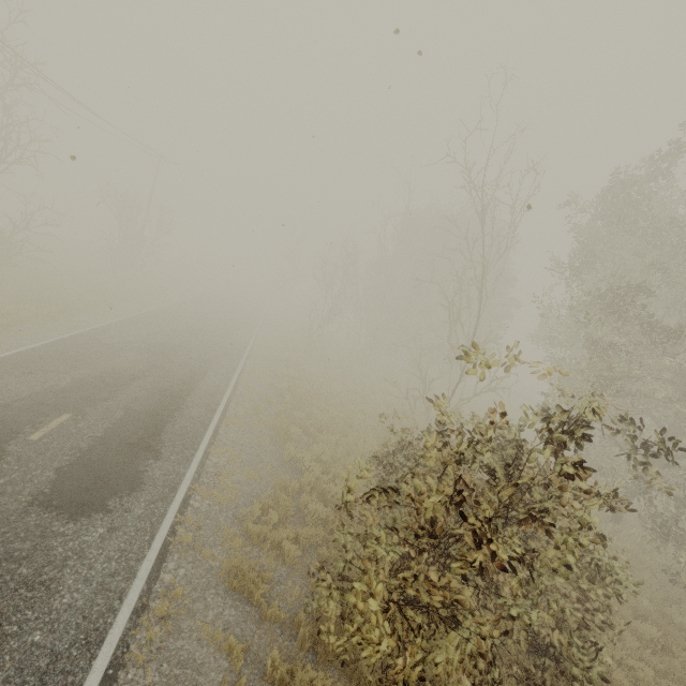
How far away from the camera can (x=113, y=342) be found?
15641 millimetres

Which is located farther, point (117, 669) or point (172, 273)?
point (172, 273)

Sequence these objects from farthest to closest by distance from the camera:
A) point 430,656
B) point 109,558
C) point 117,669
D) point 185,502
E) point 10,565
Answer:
1. point 185,502
2. point 109,558
3. point 10,565
4. point 117,669
5. point 430,656

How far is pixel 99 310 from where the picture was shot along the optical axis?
19.7 metres

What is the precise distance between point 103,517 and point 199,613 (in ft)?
8.95

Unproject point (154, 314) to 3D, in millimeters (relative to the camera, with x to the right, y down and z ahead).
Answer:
(-12580, -1900, 22938)

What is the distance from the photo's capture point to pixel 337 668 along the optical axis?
226 inches

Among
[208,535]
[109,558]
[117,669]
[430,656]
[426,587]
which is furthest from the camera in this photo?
[208,535]

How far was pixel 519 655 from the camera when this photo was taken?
7.12m

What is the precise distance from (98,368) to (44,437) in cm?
498

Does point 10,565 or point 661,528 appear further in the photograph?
point 661,528

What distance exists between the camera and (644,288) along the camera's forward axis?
35.3 ft

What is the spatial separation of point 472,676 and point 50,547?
6934 millimetres

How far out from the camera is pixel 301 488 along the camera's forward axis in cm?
1025

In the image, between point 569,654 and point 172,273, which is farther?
point 172,273

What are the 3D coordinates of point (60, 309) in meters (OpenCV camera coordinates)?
(-14.45, -1.73, 17.55)

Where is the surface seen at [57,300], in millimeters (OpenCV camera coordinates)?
(-14743, -2185, 17703)

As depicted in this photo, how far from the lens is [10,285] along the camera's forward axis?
18531 millimetres

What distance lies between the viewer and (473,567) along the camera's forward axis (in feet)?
10.3

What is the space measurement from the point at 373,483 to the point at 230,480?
4.05m
